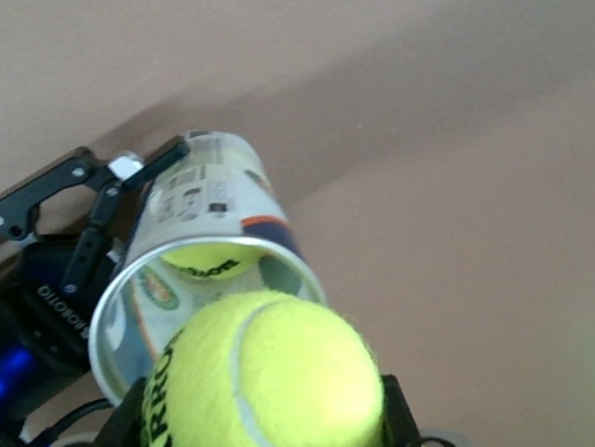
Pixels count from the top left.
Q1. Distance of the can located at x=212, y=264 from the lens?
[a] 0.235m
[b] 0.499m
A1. a

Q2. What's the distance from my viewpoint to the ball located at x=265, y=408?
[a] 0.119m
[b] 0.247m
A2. a

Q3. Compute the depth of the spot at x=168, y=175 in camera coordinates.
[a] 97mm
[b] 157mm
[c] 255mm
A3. c

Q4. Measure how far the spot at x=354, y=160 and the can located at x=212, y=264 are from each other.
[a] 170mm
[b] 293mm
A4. a

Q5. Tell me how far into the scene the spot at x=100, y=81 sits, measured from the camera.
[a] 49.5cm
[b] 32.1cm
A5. b

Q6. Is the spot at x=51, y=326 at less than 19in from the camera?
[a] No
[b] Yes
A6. b

